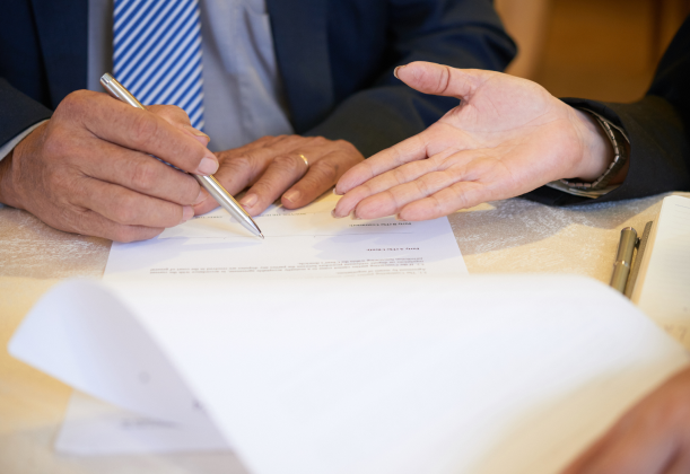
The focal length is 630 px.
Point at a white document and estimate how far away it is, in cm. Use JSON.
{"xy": [290, 247], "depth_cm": 36.6}
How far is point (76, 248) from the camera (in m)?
0.367
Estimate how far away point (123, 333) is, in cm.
25.6
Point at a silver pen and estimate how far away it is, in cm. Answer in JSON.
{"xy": [201, 180], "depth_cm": 36.9}
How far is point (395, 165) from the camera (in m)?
0.395
